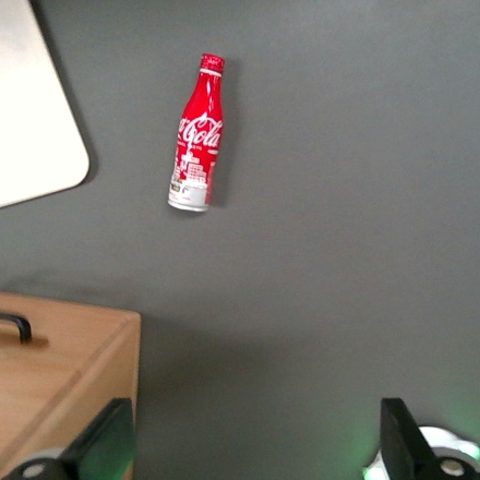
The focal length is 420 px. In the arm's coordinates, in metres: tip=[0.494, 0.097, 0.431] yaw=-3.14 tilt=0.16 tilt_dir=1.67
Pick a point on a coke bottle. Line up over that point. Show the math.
Coke bottle: at (202, 117)
Spot straight below the gripper: (267, 210)
Offset right in the image: about -0.073 m
Offset up in the image: about 0.120 m
Image right, in the arm's axes = (cos(yaw), sin(yaw)) = (cos(-3.14), sin(-3.14)) = (-1.000, -0.002)
Image up, in the arm's axes = (-sin(yaw), cos(yaw)) = (0.002, -1.000)
Move = offset right * image right + offset up * image up = -0.073 * (-1.000, -0.002) + 0.120 * (0.002, -1.000) = (0.073, -0.120) m
Target = tip + move = (0.494, 0.097) + (0.073, -0.120) = (0.567, -0.023) m
Length of the move = sqrt(0.073^2 + (-0.120)^2) = 0.140 m
Already lined up (within 0.02 m)? 0.140 >= 0.02, so no
